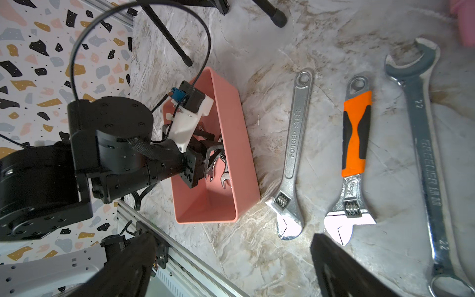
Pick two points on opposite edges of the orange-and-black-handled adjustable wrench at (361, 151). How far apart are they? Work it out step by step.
Physical size ≈ 17.7 cm
Opposite edges: (345, 244), (371, 97)
Size in pixels = sqrt((371 - 345)^2 + (244 - 97)^2) = 149 px
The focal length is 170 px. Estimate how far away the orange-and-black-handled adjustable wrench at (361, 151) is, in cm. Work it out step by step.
Depth = focal length * physical size / size in pixels = 170 * 17.7 / 149 = 20.2 cm
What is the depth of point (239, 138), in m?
0.29
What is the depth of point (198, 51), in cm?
41.9
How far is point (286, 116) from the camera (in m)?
0.28
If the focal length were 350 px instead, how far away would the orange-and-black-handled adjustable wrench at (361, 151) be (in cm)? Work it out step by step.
Depth = focal length * physical size / size in pixels = 350 * 17.7 / 149 = 41.6 cm
